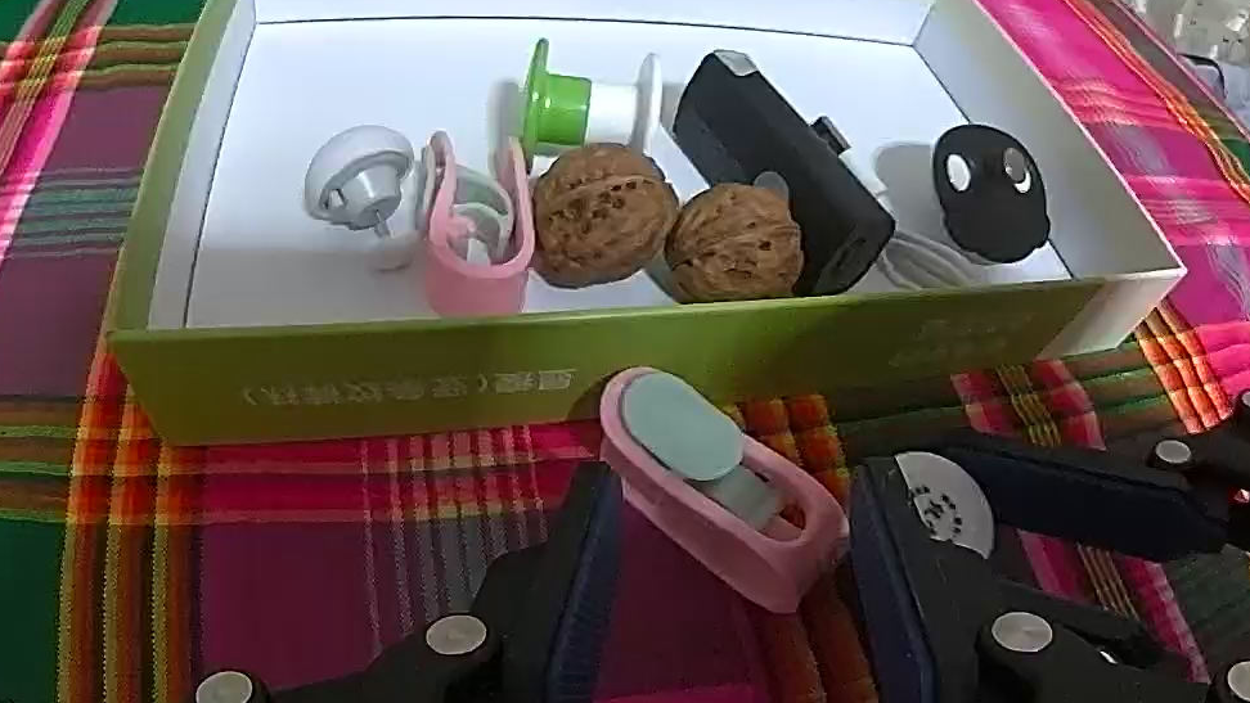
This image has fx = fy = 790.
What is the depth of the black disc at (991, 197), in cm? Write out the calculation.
Real size ≈ 4.2 cm
Edges: (974, 123), (1008, 264)
Size in pixels = √((1008 - 974)² + (264 - 123)²) = 145 px
Depth = focal length · real size / size in pixels = 790 · 4.2 / 145 = 22.9 cm
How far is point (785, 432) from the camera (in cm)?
16.8
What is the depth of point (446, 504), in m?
0.14
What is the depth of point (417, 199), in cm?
18.0
